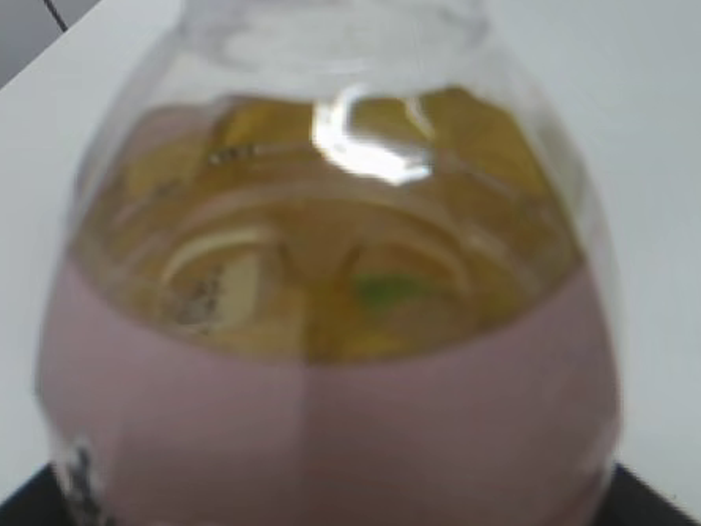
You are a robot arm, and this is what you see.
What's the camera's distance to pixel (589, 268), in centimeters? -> 28.8 centimetres
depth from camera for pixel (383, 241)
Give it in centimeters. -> 31.8 centimetres
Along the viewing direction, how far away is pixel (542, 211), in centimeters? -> 30.7 centimetres
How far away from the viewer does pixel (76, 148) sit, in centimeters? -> 41.6 centimetres
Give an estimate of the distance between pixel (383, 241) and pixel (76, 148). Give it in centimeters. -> 19.8 centimetres
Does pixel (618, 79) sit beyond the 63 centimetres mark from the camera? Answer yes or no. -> No
